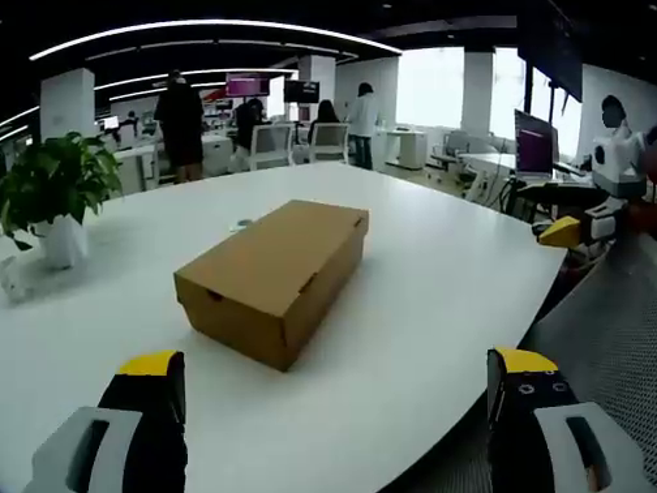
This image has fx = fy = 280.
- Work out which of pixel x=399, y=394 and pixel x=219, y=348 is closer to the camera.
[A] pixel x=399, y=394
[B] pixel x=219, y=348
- [A]
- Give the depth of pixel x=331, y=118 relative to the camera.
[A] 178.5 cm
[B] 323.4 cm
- [B]
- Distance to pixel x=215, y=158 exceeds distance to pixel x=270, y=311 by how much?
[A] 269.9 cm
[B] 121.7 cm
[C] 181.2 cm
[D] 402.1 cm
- [A]
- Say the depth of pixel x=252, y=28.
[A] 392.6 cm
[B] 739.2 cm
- [A]
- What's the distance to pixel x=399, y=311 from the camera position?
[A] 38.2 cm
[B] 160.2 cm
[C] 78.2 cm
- [A]
